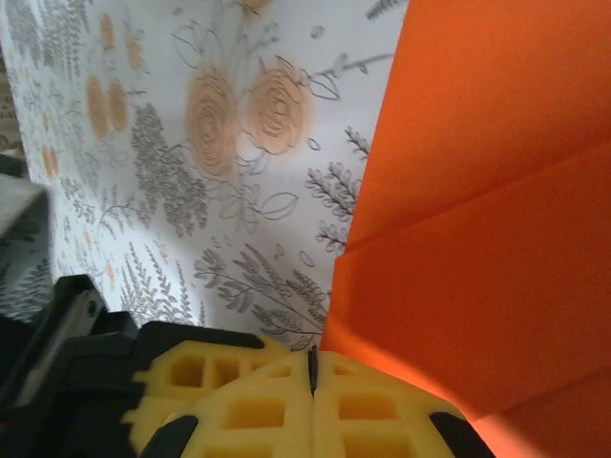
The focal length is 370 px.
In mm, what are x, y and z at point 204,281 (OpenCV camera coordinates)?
(-50, 26, 181)

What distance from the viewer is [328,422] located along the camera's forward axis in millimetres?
60

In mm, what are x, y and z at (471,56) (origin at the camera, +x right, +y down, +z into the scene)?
(32, -34, 73)

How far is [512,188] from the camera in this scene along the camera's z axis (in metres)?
0.072

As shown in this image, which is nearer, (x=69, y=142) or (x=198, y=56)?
(x=198, y=56)

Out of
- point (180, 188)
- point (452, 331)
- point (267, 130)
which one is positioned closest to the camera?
point (452, 331)

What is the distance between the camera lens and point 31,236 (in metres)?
0.078

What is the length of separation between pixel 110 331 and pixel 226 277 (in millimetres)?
49

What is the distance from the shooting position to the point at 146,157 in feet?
0.664

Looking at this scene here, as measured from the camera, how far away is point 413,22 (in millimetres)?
80

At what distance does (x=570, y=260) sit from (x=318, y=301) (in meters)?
0.073

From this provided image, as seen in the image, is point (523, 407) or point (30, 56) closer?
point (523, 407)

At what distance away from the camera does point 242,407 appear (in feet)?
0.230

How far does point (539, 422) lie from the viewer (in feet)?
0.246

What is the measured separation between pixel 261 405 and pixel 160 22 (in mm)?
162

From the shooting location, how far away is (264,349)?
0.122 metres

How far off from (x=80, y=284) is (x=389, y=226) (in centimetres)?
11.3
